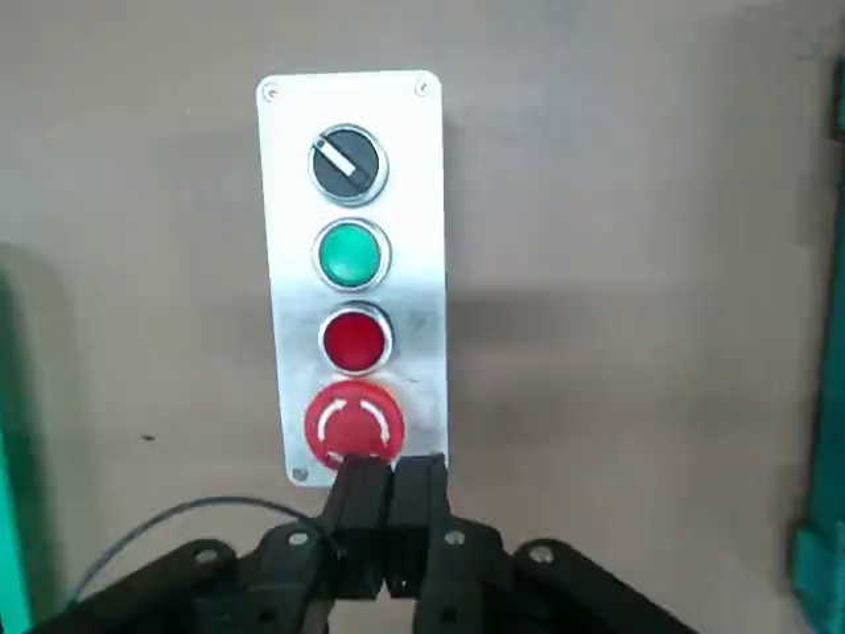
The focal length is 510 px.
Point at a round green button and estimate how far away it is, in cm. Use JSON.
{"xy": [350, 254], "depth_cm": 19.1}
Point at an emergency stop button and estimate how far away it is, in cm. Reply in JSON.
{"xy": [353, 419], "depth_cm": 19.3}
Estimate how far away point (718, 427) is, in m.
0.282
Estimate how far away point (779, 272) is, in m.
0.266
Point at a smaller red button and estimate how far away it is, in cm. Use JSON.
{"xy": [357, 337], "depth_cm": 19.5}
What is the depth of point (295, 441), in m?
0.214
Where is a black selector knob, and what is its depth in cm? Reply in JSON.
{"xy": [347, 157], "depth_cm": 18.4}
